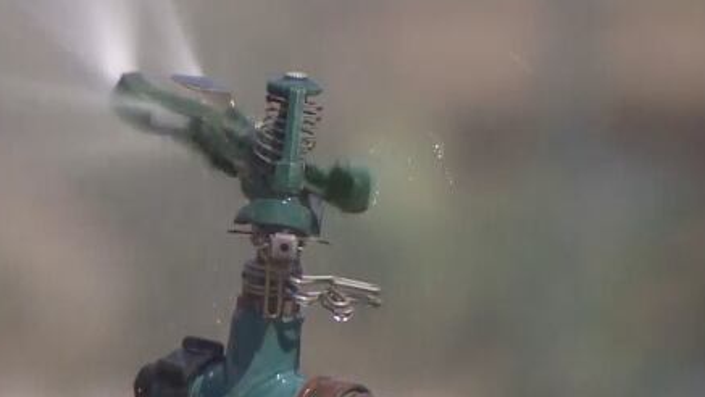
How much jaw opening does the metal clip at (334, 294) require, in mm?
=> 14 mm
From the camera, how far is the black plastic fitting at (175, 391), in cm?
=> 85 cm
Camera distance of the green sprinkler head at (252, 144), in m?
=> 0.84 m
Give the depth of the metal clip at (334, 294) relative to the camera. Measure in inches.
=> 33 in
